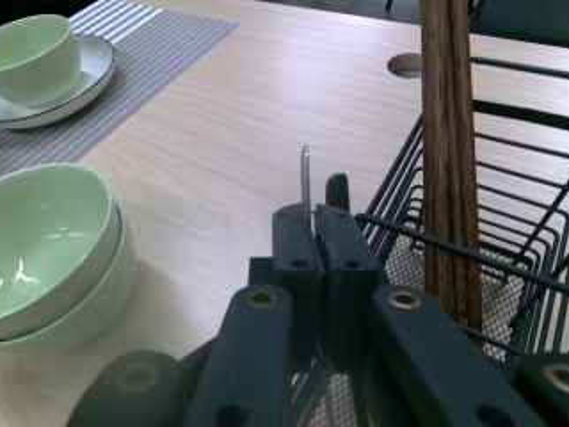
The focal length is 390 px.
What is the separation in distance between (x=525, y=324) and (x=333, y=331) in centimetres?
20.2

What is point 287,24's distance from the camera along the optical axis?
0.52 meters

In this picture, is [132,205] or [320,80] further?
[320,80]

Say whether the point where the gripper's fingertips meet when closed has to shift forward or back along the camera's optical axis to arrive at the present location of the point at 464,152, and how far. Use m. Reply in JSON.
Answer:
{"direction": "forward", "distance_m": 0.059}

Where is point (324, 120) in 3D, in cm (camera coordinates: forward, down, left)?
(38.7, -9.3, -4.0)

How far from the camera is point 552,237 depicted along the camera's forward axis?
0.28m

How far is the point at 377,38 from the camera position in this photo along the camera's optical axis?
0.47 metres

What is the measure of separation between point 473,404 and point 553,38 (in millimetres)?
1010

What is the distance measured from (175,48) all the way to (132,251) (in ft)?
1.17

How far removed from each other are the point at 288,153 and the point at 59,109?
25.5 centimetres

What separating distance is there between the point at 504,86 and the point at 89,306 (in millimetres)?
412

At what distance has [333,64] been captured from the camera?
445 mm

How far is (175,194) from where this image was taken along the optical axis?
1.141ft

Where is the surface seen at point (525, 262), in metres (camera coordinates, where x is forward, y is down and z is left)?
(0.261, 0.033, -0.161)

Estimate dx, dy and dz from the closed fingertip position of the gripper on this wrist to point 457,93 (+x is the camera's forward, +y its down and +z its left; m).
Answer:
(0.056, -0.058, -0.069)

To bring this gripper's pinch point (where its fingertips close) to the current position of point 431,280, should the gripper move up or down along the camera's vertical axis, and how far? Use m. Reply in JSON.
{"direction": "down", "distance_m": 0.026}

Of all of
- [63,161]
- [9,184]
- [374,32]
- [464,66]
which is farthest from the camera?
[374,32]

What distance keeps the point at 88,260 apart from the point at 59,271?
0.09 meters

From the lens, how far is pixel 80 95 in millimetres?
414

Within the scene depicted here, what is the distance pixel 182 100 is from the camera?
436 millimetres

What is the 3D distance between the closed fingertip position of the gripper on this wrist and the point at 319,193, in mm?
220

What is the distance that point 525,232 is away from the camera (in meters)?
0.28

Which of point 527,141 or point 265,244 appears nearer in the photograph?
point 265,244

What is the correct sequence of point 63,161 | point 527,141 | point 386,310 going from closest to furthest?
point 386,310, point 527,141, point 63,161

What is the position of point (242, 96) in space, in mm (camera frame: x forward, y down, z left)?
(427, -129, 47)

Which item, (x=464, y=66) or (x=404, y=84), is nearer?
(x=464, y=66)

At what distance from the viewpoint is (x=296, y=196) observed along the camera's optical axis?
0.33m
